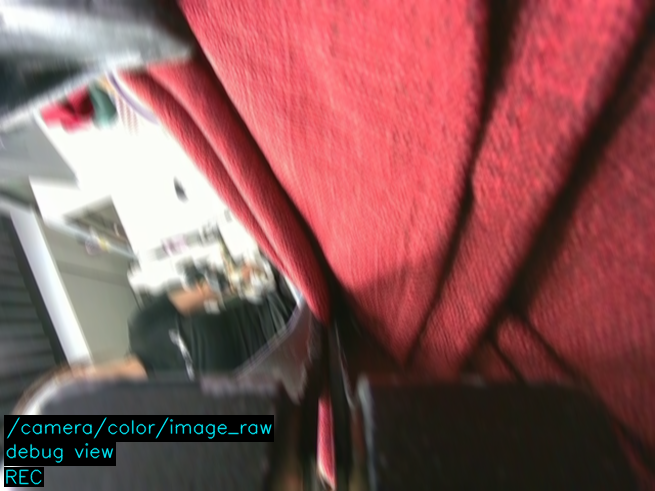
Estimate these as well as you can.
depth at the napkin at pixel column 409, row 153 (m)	0.06
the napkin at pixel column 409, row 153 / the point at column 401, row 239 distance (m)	0.02
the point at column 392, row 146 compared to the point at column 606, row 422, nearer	point at column 606, row 422
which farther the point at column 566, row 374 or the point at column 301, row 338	point at column 301, row 338
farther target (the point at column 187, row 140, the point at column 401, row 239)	point at column 187, row 140
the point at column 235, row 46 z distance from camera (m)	0.08
